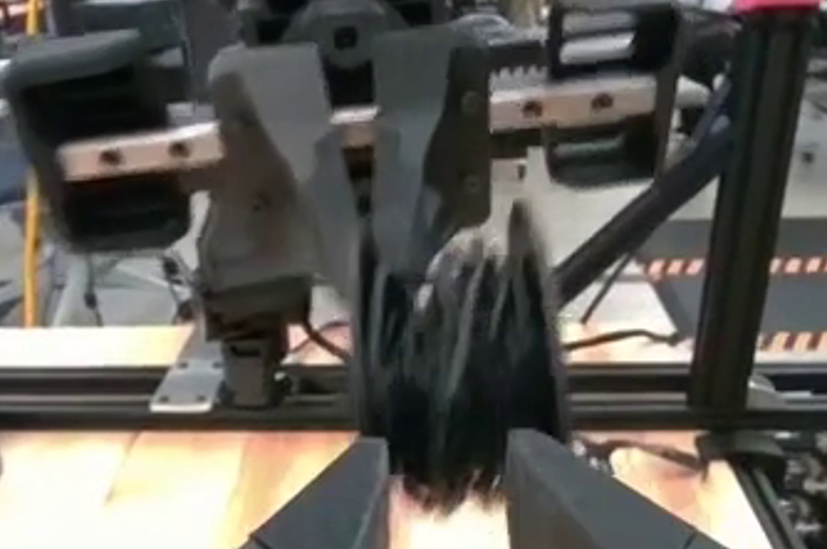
[request] how far is the small coil at (459, 367) in front of gripper along the direction its pointing
Answer in millimeters. Format: JSON
[reply] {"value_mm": 38}
[request] How far should you strafe to line up with the small coil at (459, 367) (millimeters)? Format: JSON Positive means right.
[reply] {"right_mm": 4}
